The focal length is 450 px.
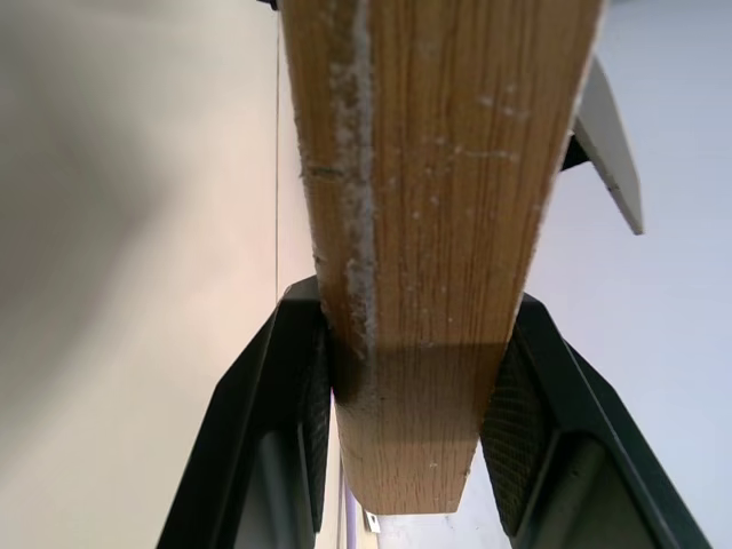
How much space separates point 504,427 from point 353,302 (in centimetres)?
3.2

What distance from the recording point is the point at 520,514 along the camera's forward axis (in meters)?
0.067

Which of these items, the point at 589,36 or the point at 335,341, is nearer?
the point at 589,36

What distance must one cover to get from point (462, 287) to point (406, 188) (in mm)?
16

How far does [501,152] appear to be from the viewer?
0.054 m

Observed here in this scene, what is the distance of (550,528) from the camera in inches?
2.52

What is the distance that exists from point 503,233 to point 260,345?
0.038 metres

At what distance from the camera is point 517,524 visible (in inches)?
2.72

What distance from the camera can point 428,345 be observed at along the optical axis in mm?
68

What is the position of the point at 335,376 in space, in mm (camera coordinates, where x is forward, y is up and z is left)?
(77, -17, 4)

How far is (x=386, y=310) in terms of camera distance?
6.4 cm

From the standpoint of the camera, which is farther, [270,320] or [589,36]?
[270,320]

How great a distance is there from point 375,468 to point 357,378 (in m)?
0.037

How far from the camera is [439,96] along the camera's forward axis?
0.052m

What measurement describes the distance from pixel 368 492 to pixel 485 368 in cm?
5.7

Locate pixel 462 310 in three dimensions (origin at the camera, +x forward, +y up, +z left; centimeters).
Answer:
(6.3, -0.5, -1.4)

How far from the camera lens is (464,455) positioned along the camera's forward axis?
0.093 meters

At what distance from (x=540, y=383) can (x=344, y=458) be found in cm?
5.4

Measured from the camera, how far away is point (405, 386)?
7.4 cm

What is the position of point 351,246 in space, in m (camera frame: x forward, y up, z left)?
(0.058, 0.004, 0.001)
